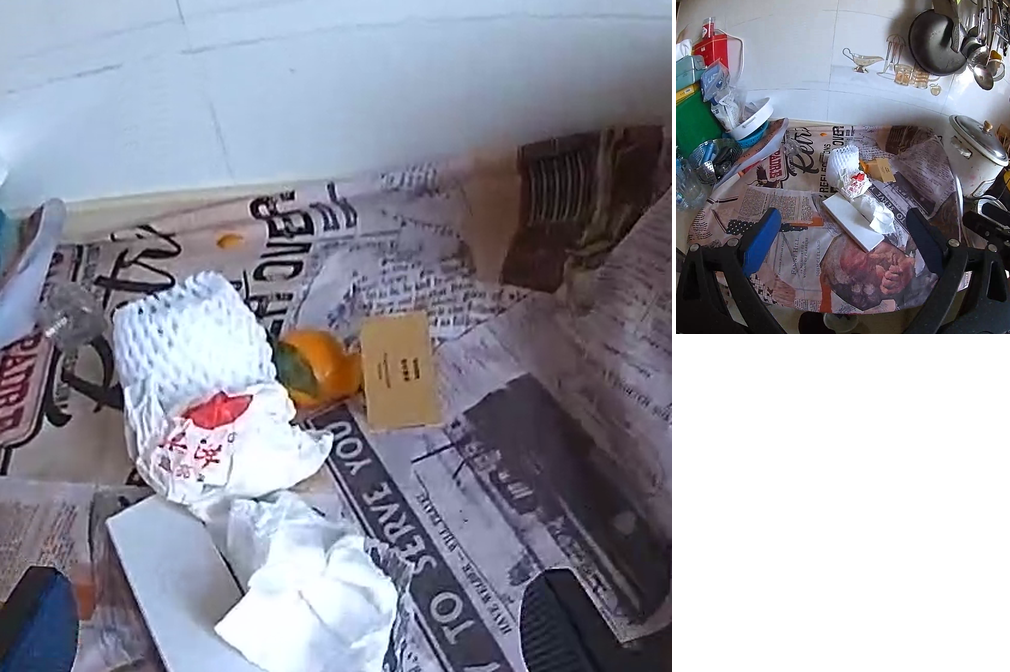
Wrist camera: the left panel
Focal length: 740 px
### How much distance separates the camera from the white flat box located at (199, 635) (cm)? No need to be exact.
34 centimetres or so.

### In the real world, how wide is the small tan card located at (401, 368) (cm)? No need to be exact.
Somewhere near 4 centimetres.

### The small tan card located at (401, 368) — depth (cm)? No need to be exact.
The depth is 39 centimetres.

